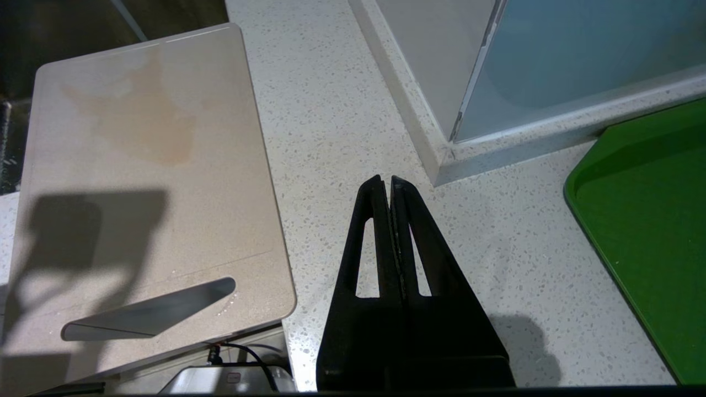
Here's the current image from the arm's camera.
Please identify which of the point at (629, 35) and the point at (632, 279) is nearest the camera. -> the point at (629, 35)
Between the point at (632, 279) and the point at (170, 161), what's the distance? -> It comes to 47.1 centimeters.
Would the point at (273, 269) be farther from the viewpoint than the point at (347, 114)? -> no
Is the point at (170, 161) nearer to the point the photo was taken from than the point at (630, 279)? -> no
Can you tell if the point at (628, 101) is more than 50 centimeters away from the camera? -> no
